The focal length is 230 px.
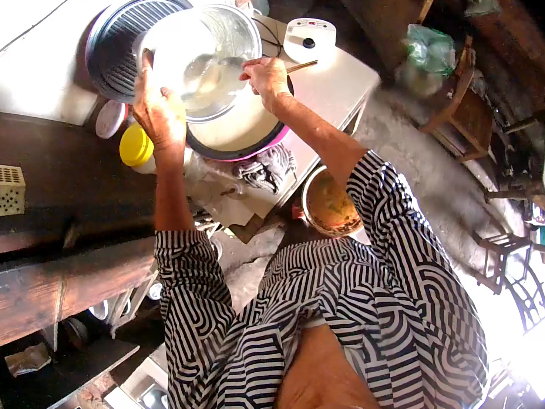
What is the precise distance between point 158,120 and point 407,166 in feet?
4.10

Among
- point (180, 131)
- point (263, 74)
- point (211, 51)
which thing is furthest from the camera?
point (211, 51)

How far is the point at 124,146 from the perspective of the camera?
0.51 m

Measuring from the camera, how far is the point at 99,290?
42.3 centimetres

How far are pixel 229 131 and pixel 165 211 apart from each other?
1.286ft

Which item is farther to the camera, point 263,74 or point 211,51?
point 211,51

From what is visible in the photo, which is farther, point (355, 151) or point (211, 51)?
point (211, 51)

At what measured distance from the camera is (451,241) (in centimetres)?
108.9

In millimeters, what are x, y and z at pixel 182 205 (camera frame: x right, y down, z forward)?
(-122, 1, 292)

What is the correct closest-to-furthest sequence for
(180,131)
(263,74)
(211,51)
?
1. (180,131)
2. (263,74)
3. (211,51)

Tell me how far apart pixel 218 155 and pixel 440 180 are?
127.2cm

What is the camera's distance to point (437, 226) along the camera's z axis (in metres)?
1.12

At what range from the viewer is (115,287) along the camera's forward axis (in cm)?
48.9

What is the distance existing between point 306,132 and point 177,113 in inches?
6.80

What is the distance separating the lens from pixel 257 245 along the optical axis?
1.33 meters

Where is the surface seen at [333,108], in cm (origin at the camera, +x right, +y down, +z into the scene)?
(18.0, -27.1, 59.0)

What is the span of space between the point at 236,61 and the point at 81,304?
26.02 inches

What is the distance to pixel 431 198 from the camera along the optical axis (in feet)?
3.62

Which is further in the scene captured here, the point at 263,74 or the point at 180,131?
the point at 263,74

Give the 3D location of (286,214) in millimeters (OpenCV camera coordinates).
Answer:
(77, 55, 1219)

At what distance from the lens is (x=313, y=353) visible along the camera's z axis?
0.17 meters

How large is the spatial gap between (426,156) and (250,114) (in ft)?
3.58

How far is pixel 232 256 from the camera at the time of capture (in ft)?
4.44
